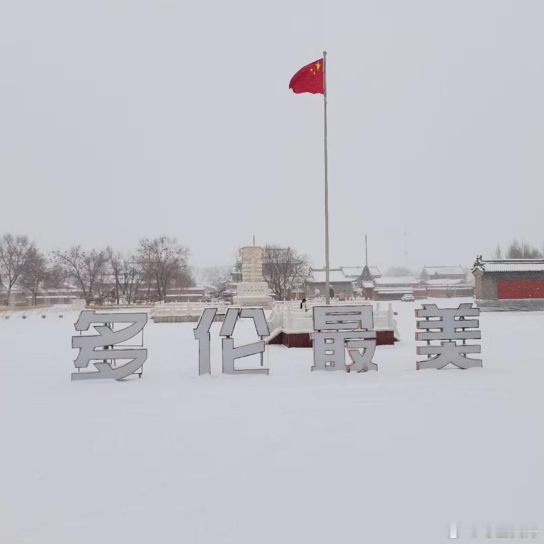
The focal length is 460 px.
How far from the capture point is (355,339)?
11094 mm

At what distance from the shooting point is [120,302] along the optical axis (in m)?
64.4

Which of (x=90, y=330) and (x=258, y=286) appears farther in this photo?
(x=258, y=286)

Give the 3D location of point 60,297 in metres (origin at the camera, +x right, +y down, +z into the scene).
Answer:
(-34.34, 4.21, 75.31)

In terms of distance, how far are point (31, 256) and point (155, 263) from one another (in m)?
17.7

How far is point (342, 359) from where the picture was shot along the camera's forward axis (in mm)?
10859

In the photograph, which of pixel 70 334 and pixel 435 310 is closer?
pixel 435 310

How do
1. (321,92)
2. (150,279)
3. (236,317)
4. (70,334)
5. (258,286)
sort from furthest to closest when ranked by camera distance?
(150,279) > (258,286) > (70,334) > (321,92) > (236,317)

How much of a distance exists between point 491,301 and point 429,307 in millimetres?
31193

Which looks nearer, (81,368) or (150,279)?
(81,368)

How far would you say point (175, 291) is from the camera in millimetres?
79750

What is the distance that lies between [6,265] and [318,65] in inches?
2249

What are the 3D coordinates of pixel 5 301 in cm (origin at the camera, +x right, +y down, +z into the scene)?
(-3295, 371, 5750)

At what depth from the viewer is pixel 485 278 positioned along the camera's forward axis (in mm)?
40125

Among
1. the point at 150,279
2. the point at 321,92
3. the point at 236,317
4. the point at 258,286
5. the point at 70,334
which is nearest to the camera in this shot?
the point at 236,317

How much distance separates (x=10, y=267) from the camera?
2432 inches

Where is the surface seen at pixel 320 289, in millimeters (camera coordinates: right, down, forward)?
(7391, 2719, 70625)

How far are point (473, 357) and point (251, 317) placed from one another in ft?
22.4

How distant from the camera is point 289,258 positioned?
70438mm

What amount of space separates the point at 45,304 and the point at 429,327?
49449 mm

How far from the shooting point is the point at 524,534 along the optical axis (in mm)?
3732

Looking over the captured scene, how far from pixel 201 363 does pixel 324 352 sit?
2897mm

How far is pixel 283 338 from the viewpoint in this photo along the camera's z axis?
17.9 m
